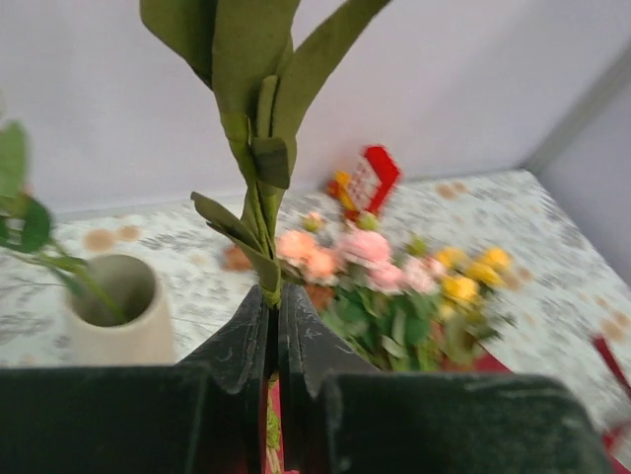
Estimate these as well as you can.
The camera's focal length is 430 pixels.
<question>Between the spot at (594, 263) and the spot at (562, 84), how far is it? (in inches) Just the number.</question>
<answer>13.0</answer>
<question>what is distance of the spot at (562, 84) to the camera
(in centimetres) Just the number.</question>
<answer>77.1</answer>
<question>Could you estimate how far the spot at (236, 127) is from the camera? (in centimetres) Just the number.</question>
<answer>8.8</answer>
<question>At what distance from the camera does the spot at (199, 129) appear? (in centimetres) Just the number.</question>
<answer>55.2</answer>
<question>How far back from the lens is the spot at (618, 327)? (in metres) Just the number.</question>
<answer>0.731</answer>
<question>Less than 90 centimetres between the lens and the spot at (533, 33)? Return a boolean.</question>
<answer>true</answer>
